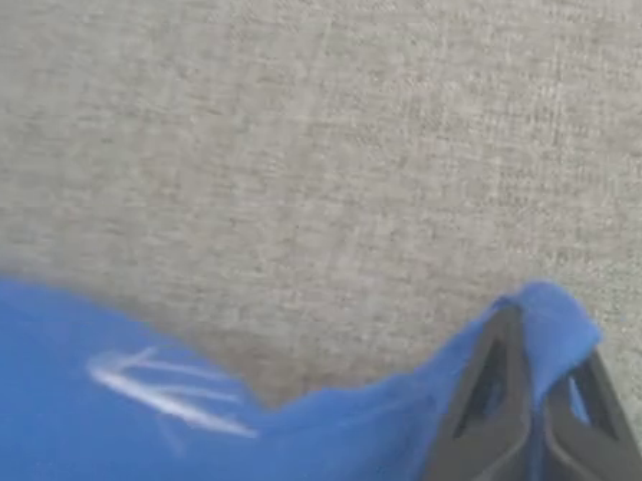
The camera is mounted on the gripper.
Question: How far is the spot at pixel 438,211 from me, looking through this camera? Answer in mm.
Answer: 109mm

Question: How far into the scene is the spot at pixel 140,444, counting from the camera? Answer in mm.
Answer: 106mm

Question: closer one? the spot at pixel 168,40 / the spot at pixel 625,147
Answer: the spot at pixel 625,147

